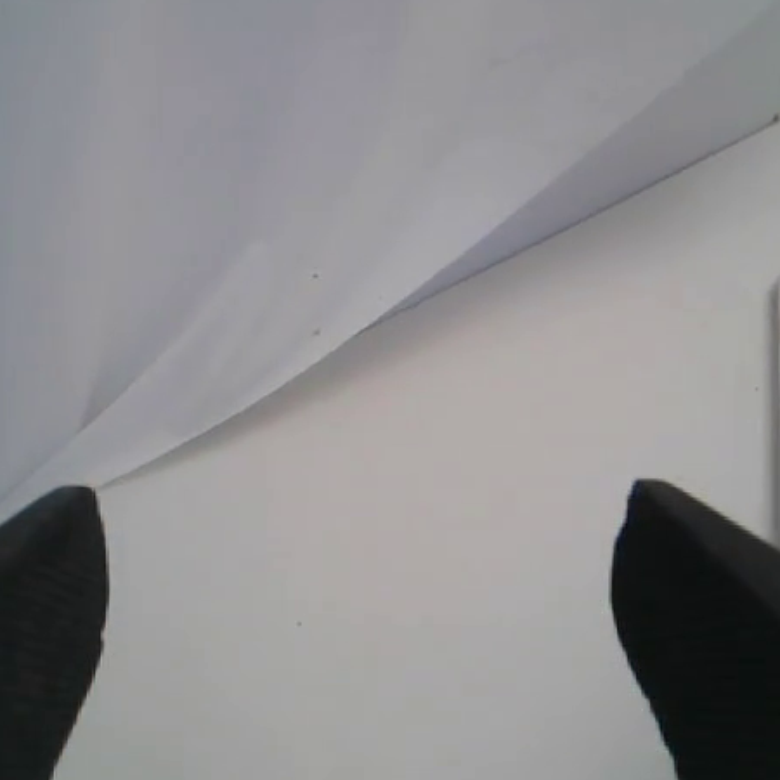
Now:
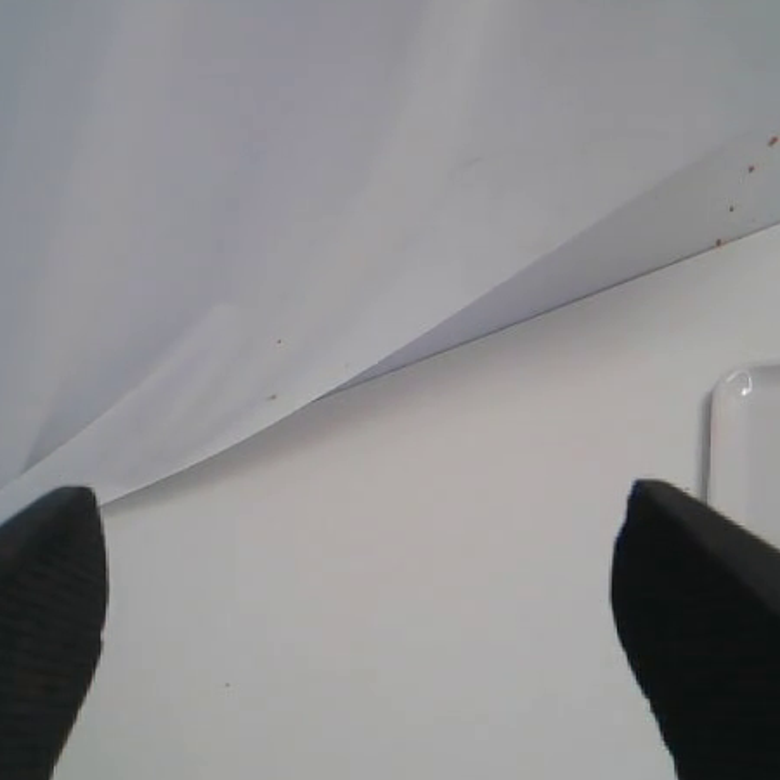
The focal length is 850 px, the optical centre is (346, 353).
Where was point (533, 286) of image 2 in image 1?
[576, 189]
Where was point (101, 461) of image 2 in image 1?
[154, 415]
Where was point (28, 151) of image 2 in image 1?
[36, 107]
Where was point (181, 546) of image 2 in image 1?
[241, 490]
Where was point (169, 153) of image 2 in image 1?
[178, 92]
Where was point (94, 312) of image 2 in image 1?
[127, 266]
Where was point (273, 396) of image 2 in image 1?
[316, 332]
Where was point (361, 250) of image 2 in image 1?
[389, 171]
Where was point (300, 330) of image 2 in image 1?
[336, 262]
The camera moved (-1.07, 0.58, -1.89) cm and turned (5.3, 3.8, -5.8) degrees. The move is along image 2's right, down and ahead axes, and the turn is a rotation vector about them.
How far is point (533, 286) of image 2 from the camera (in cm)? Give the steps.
In image 1: (576, 189)
Lens distortion: small
Corrected for the turn = (576, 189) rotated by (-5.3, -3.8, 5.8) degrees = (525, 292)
Disparity in x = 525 - 533 = -8 px, too small to triangulate
Estimated depth ≈ 67.4 cm
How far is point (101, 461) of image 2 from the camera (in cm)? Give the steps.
In image 1: (154, 415)
Lens distortion: small
Corrected for the turn = (154, 415) rotated by (-5.3, -3.8, 5.8) degrees = (82, 473)
Disparity in x = 82 - 101 = -19 px
Pixels from centre = 82 - 346 = -264 px
Depth = (focal length × move right - pixels from centre × move ahead) / disparity = (850 × (-1.07) - (-264) × (-1.89)) / (-19) = (-909.5 - 498.96) / (-19) = -1408.46 / (-19) = 74.1 cm
